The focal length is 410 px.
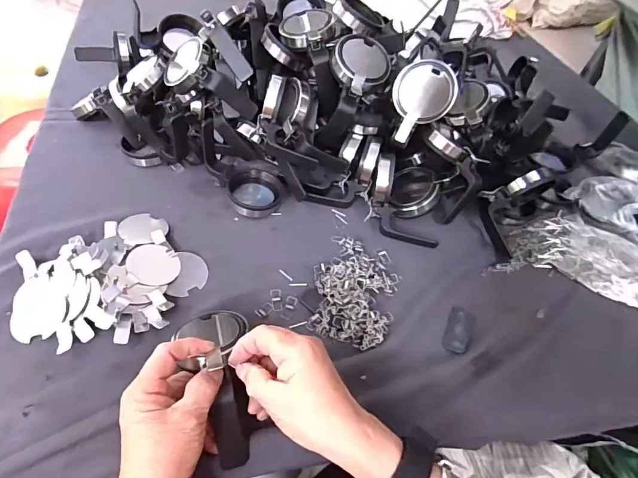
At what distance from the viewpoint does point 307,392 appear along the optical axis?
0.296 metres

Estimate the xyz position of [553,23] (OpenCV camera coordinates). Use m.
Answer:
(1.154, -1.069, 2.128)

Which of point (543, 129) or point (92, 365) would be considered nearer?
point (92, 365)

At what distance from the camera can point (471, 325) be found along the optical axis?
45.5 centimetres

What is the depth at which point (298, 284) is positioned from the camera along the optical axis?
462 millimetres

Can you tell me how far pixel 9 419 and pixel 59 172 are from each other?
318mm

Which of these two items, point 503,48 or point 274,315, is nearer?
point 274,315

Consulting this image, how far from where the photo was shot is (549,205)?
0.589 m

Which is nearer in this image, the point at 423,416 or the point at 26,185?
the point at 423,416

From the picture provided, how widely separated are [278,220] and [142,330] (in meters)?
0.213

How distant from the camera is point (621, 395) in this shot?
48.1cm

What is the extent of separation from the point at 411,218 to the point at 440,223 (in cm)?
3.8

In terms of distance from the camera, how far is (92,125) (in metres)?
0.576

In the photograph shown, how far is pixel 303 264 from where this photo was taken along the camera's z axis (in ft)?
1.568

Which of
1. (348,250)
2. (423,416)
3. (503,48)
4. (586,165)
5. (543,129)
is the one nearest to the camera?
(423,416)

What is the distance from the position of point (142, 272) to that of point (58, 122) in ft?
1.079

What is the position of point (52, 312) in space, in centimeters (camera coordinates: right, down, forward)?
(-26.4, 7.3, 38.5)

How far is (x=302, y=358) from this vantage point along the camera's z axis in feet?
0.997

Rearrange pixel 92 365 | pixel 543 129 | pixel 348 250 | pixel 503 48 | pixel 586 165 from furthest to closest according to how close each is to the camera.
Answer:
pixel 503 48, pixel 586 165, pixel 543 129, pixel 348 250, pixel 92 365

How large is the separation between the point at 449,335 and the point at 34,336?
0.415 meters

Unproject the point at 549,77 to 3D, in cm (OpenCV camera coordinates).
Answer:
(48.0, -33.8, 89.8)

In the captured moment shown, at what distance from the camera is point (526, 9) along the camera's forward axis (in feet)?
6.823
